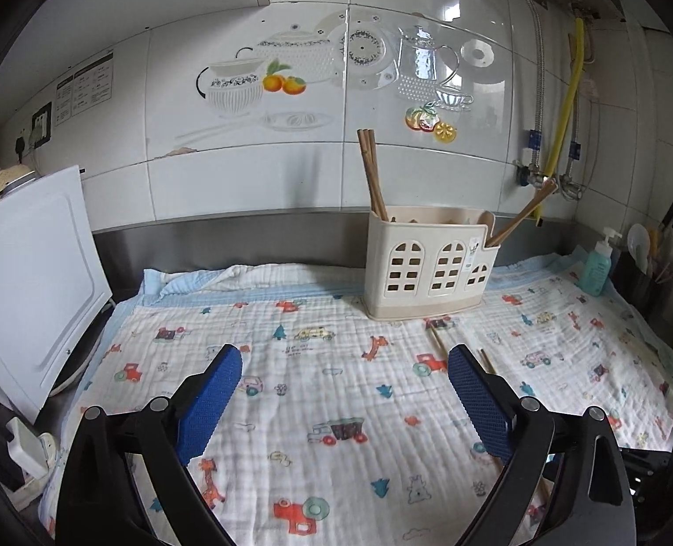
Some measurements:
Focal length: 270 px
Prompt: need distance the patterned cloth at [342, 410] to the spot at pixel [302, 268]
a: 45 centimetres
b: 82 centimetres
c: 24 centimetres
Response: c

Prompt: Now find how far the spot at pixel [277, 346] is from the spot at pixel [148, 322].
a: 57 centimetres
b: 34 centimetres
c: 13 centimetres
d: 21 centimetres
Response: d

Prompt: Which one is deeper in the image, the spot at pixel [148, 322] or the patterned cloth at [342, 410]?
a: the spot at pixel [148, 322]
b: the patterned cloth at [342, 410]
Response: a

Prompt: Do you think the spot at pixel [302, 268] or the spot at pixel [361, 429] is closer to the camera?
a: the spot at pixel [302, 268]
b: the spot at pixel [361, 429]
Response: b

